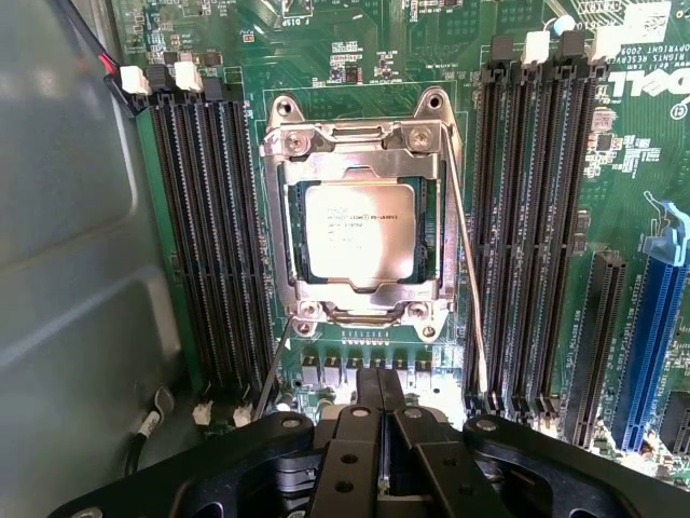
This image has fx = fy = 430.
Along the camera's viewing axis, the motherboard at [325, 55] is 15 cm out.
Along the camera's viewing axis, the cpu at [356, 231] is 17 cm out.
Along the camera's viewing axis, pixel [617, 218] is 16 cm out.
